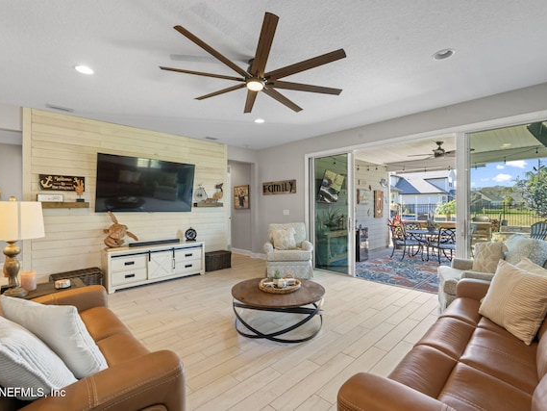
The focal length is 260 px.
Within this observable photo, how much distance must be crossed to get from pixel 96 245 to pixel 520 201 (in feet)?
20.1

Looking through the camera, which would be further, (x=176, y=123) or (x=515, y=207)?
(x=176, y=123)

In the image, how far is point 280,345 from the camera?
2.45 meters

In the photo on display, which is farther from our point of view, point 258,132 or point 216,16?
point 258,132

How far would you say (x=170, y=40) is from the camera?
2183 millimetres

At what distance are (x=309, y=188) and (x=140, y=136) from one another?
3.39 metres

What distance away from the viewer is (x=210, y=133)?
492 centimetres

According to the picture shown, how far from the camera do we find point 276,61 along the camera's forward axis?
2.52 meters

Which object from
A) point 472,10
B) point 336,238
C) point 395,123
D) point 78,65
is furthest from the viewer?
point 336,238

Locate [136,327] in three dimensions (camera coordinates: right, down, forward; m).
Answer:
(-1.49, 1.33, 2.78)

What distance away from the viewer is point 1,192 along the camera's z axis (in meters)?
5.32

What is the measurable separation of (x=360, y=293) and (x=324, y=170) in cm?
248

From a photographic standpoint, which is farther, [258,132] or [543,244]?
[258,132]

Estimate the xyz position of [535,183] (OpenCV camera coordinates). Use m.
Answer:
(3.10, -0.26, 3.13)

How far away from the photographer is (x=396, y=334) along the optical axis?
267cm

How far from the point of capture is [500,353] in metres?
1.52

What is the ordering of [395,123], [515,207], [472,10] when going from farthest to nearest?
[395,123]
[515,207]
[472,10]

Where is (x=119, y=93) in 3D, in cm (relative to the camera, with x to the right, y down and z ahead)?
(-193, -139, 318)

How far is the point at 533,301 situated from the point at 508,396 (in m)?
0.84

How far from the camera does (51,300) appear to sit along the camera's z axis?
6.15 feet

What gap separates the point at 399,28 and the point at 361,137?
2620 millimetres

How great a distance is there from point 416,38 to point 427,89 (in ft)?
3.77

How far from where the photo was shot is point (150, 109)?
368 centimetres
